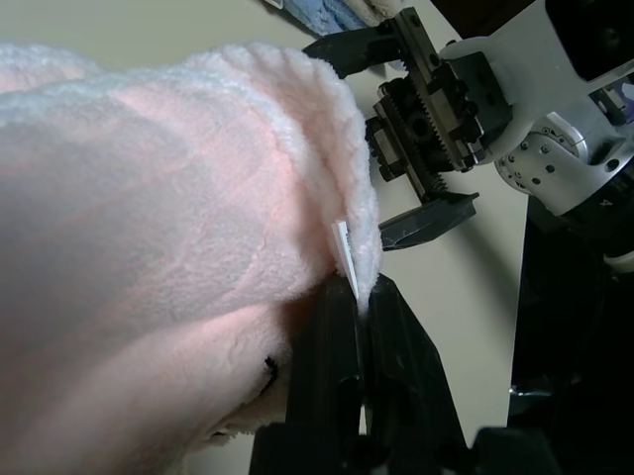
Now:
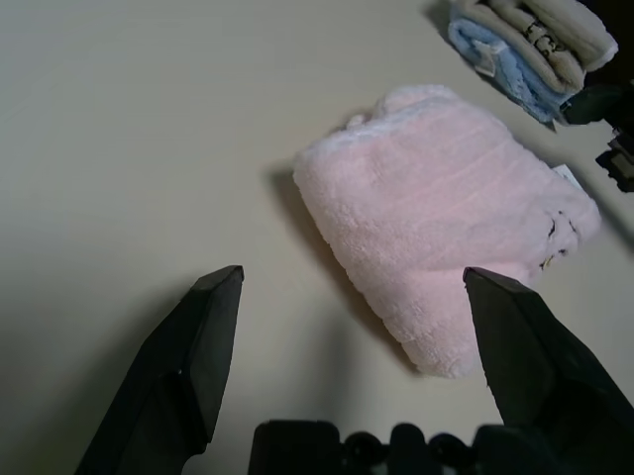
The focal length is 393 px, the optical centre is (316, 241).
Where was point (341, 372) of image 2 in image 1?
out of view
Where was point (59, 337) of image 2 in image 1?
out of view
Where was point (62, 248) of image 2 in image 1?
out of view
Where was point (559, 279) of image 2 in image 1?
hidden
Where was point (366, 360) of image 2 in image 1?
out of view
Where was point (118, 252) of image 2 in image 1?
out of view
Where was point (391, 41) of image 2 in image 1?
out of view
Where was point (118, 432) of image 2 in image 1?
on the gripper
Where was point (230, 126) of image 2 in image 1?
out of view
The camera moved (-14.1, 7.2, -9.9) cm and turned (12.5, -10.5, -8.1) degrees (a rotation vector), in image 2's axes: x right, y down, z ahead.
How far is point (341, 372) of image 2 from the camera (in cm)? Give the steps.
Match in image 1: out of view, so can't triangulate
Depth ≈ 15.4 cm
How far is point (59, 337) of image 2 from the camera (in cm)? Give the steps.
Match in image 1: out of view, so can't triangulate
Depth ≈ 11.1 cm
